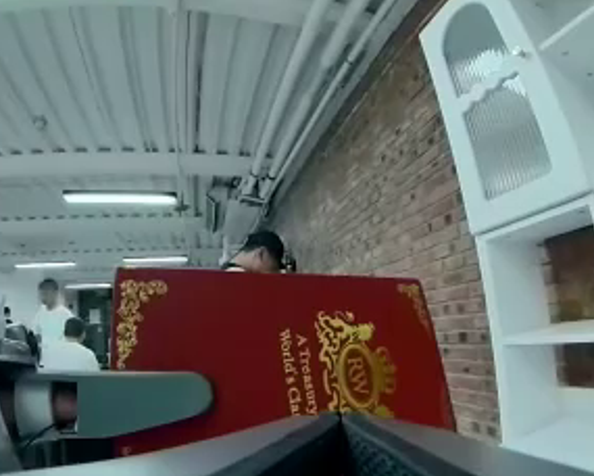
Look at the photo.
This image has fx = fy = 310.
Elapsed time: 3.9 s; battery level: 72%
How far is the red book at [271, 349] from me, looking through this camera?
about 21cm
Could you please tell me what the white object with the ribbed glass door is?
It is a white cabinet with open shelves.
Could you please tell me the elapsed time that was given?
3.9 seconds
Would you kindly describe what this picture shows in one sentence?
A gripper is at a red book with gold decoration in a room with a brick wall, a white shelving unit, and a few people in the background.
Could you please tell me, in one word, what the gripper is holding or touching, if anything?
Book
